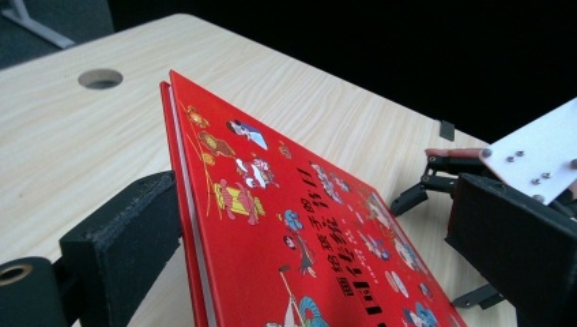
closest to lens, the point at (x=15, y=75) or the point at (x=362, y=225) ... The point at (x=362, y=225).
closest to lens, the point at (x=59, y=228) or the point at (x=332, y=157) ... The point at (x=59, y=228).
closest to lens, the point at (x=36, y=44) or the point at (x=180, y=49) ... The point at (x=180, y=49).
point-to-point distance the point at (x=285, y=76)–the point at (x=180, y=49) ... 16.9 cm.
depth at the point at (x=285, y=76) ... 46.2 cm.
true distance the point at (x=15, y=75) to the point at (x=36, y=44) ... 159.6 cm.
